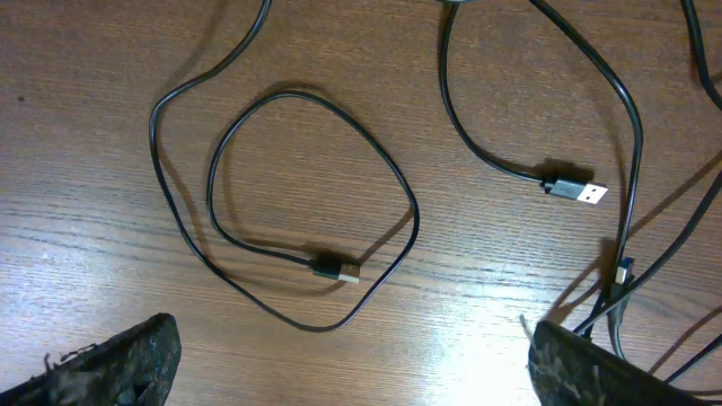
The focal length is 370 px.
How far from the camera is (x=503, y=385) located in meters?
0.27

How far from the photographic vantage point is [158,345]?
85 mm

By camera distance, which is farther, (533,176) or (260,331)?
(260,331)

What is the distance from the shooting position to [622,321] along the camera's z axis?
0.24 meters

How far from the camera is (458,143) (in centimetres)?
21.2

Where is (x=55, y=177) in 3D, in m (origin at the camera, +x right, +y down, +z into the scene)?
(-0.190, -0.015, 0.228)

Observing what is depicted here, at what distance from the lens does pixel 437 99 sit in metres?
0.20

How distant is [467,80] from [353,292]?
149mm

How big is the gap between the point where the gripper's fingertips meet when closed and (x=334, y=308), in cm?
16.0

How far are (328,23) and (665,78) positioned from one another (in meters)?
0.18

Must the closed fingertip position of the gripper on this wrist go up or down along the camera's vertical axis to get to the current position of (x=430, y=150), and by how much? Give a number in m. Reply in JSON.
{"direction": "up", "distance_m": 0.065}

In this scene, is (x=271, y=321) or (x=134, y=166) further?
(x=271, y=321)

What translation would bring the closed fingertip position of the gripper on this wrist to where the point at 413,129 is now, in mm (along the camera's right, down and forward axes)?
(32, -77, 116)

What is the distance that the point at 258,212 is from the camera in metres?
0.23

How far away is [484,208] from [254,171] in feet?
0.47

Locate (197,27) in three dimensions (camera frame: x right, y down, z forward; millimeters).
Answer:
(-87, -95, 198)

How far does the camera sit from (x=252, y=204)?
0.750 feet

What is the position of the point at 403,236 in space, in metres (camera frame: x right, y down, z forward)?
(0.029, 0.022, 0.231)

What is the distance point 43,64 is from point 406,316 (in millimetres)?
267

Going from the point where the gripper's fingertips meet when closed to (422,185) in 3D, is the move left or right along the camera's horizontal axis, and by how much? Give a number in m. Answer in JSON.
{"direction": "right", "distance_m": 0.039}

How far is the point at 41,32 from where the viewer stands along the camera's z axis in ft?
0.66

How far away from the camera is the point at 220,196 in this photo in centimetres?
22.8

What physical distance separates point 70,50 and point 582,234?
12.61 inches

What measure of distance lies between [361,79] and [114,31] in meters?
0.14

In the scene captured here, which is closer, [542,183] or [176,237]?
[542,183]
